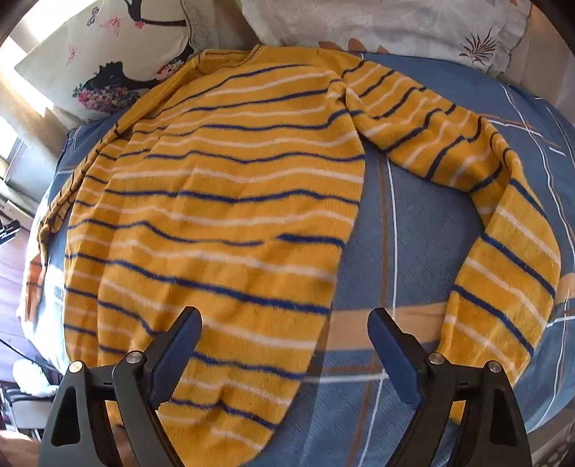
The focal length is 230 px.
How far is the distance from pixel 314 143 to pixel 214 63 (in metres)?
0.254

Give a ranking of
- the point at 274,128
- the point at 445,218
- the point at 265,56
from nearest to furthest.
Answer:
the point at 445,218 → the point at 274,128 → the point at 265,56

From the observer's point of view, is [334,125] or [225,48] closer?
[334,125]

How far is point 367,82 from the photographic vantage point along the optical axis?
206 mm

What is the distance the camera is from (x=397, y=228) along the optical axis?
5.80 inches

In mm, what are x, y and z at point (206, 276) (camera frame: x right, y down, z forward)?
(-54, 28, 146)

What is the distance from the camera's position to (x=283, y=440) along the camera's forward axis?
0.108 m

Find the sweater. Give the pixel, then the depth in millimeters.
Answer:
(221,197), 174 millimeters

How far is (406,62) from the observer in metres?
0.225

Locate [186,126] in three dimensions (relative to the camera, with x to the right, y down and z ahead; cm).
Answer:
(-11.1, -12.0, 22.0)

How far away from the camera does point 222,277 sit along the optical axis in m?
0.142

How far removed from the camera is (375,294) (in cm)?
13.5

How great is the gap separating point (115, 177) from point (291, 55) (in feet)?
0.872

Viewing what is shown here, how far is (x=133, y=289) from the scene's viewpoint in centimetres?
15.0

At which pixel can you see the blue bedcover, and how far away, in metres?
(413, 219), 0.147 metres

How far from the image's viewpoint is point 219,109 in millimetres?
217

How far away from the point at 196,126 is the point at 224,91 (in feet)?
0.192

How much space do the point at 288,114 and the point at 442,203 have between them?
0.503 ft

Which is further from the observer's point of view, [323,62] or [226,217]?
[323,62]

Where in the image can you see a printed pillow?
(111, 61)
